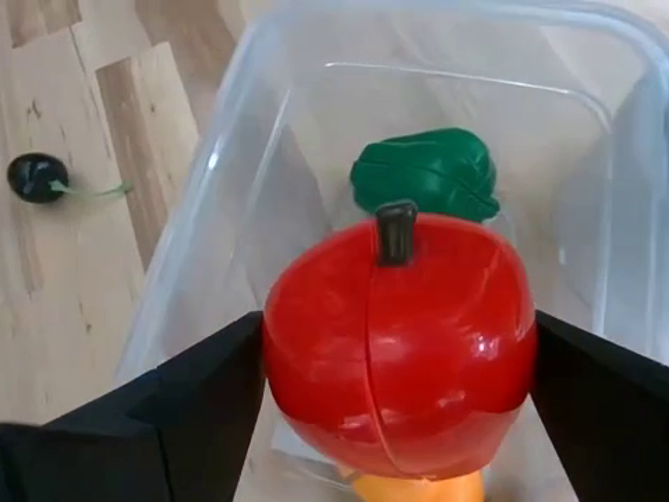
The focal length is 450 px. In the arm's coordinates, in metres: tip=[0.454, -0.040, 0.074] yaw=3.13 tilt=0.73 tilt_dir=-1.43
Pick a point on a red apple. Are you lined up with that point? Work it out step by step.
Red apple: at (392, 342)
Going straight down, the gripper lands at: (399, 328)
Offset right in the image ≈ 0.000 m
Offset up in the image ≈ -0.008 m
Image right, in the arm's axes = (cos(yaw), sin(yaw)) = (cos(3.13), sin(3.13)) = (-1.000, 0.012)
Image up, in the arm's axes = (-sin(yaw), cos(yaw)) = (-0.012, -1.000)
Move = offset right × image right + offset up × image up = 0.000 × (-1.000, 0.012) + (-0.008) × (-0.012, -1.000) = (0.000, 0.008) m
Target = tip + move = (0.454, -0.040) + (0.000, 0.008) = (0.454, -0.032) m
Distance to move = √(0.000² + 0.008²) = 0.008 m
Lined up (within 0.02 m)? 0.008 < 0.02, so yes
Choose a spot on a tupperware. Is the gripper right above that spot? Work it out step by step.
Tupperware: at (250, 126)
Going straight down, the gripper lands at: (399, 328)
Offset right in the image ≈ -0.073 m
Offset up in the image ≈ 0.116 m
Image right, in the arm's axes = (cos(yaw), sin(yaw)) = (cos(3.13), sin(3.13)) = (-1.000, 0.012)
Image up, in the arm's axes = (-sin(yaw), cos(yaw)) = (-0.012, -1.000)
Move = offset right × image right + offset up × image up = -0.073 × (-1.000, 0.012) + 0.116 × (-0.012, -1.000) = (0.072, -0.117) m
Target = tip + move = (0.454, -0.040) + (0.072, -0.117) = (0.526, -0.157) m
Distance to move = √(0.072² + (-0.117)²) = 0.137 m
Lined up (within 0.02 m)? 0.137 ≥ 0.02, so no
